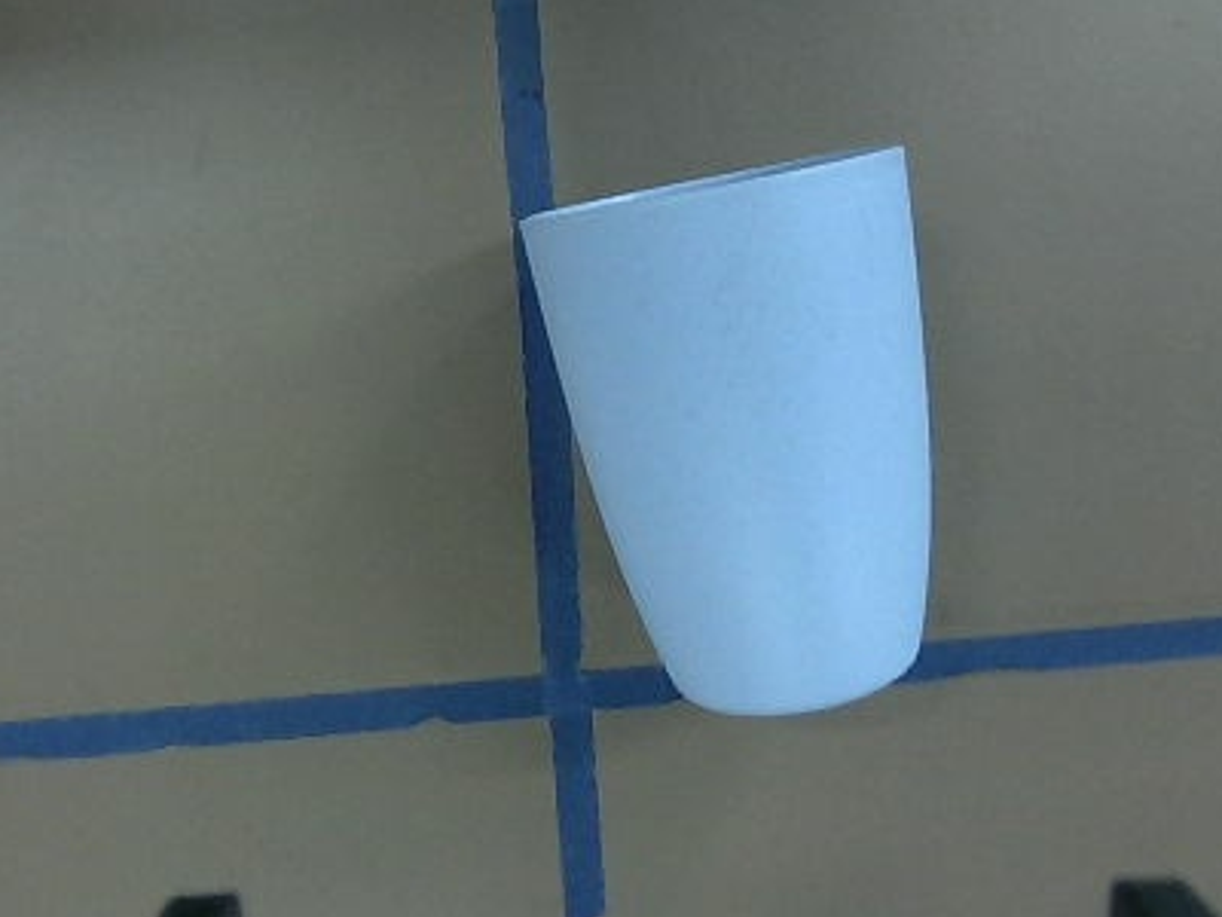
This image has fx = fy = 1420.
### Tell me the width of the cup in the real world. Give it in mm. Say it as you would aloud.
sixty-seven millimetres

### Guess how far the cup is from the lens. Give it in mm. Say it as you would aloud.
two hundred fifty-three millimetres

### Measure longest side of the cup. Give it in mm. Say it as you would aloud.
one hundred six millimetres

